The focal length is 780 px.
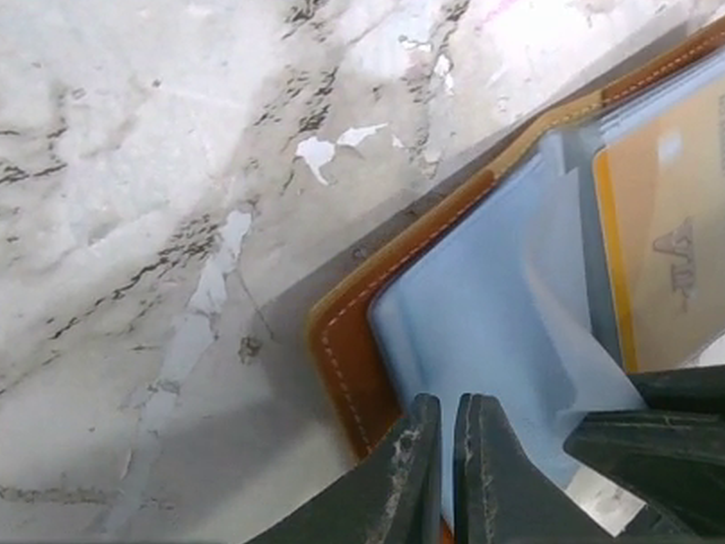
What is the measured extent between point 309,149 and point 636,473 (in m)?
0.11

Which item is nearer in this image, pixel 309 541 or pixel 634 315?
pixel 309 541

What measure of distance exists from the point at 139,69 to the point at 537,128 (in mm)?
93

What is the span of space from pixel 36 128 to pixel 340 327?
0.203ft

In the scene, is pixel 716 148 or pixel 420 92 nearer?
pixel 420 92

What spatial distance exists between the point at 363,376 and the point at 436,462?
0.04 m

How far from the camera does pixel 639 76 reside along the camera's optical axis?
0.645ft

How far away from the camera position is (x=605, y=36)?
0.19 metres

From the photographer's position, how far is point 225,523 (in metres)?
0.15

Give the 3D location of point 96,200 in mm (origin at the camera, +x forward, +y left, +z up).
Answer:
(127, 40, 11)

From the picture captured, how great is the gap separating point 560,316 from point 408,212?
51 millimetres

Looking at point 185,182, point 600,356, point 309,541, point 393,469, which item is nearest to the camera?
point 309,541

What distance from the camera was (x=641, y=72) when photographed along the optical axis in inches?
7.76

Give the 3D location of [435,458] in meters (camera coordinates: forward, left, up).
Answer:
(0.116, -0.011, -0.028)

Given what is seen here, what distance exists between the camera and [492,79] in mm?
173

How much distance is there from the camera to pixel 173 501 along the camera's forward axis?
0.485ft

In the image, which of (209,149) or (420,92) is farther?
(420,92)

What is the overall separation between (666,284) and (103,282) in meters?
0.16

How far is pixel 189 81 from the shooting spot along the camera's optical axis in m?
0.13

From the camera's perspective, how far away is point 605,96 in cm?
19.2

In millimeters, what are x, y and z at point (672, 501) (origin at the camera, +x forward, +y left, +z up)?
(176, -74, -56)

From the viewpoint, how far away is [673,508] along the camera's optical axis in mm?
177

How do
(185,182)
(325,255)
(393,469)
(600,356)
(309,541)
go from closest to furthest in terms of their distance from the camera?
(309,541), (393,469), (185,182), (325,255), (600,356)
